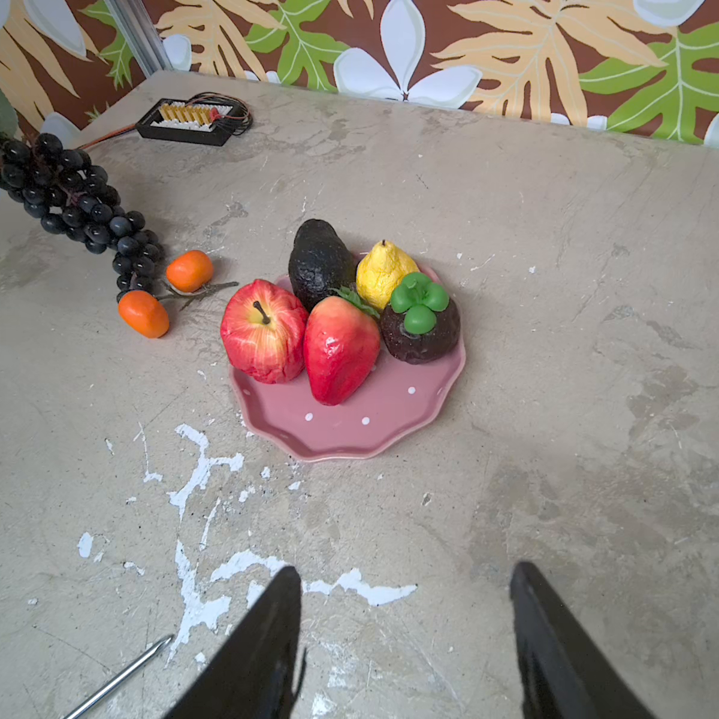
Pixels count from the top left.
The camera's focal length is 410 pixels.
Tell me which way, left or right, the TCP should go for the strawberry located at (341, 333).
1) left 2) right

1

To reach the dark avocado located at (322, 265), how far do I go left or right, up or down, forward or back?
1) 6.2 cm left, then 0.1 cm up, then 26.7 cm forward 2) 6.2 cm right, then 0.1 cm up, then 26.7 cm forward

1

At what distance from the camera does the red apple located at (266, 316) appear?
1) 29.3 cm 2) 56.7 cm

1

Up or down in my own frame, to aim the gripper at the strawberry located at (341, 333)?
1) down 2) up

1

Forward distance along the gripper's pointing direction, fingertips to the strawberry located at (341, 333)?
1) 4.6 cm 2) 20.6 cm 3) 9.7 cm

2

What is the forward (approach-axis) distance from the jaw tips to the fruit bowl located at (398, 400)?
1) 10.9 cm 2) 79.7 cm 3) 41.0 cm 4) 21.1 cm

4

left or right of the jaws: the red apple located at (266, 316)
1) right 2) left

2

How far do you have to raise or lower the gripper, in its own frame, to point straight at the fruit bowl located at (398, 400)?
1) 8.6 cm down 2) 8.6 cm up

1

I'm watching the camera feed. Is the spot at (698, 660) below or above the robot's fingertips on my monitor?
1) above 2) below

2

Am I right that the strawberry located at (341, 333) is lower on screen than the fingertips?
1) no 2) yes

1

